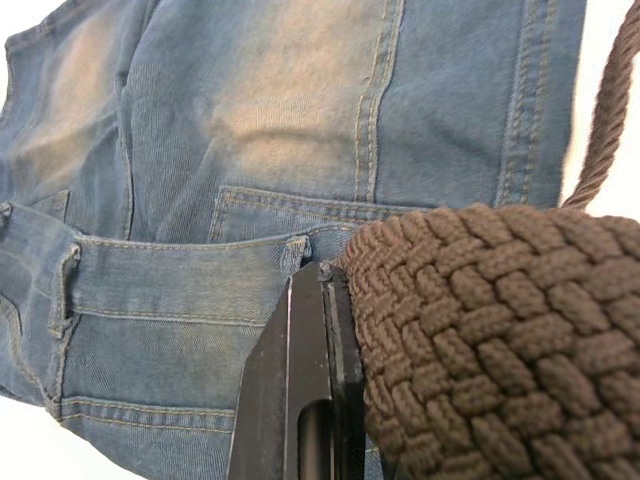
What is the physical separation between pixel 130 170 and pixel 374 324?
0.25m

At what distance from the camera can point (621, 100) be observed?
146mm

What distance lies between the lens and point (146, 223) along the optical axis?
9.91 inches

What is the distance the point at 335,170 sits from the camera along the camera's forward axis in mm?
206

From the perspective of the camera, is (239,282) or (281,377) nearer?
(281,377)

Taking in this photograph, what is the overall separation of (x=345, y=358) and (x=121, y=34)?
0.38 meters

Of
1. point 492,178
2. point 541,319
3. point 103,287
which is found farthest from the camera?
point 103,287

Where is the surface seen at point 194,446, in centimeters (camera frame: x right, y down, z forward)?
(-6.2, 10.4, 19.1)

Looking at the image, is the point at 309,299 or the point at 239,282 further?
the point at 239,282

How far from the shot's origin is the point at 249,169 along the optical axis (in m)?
0.22

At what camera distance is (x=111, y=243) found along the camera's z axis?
24.8cm

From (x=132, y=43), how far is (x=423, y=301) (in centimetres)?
33.9

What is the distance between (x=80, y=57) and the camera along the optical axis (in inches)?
14.83

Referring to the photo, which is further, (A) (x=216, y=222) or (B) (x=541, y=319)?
(A) (x=216, y=222)

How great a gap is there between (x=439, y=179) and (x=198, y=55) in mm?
189

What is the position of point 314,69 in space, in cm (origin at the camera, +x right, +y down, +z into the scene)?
(-0.3, -10.7, 25.1)

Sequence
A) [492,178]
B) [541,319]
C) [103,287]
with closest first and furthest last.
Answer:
1. [541,319]
2. [492,178]
3. [103,287]

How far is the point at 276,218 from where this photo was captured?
212 mm

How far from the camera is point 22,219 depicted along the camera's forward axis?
316 millimetres

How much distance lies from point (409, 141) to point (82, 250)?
21.4cm

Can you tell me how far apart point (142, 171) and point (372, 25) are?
0.17 metres

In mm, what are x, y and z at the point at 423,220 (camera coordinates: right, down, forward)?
(18, -3, 68)

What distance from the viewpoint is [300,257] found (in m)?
0.20
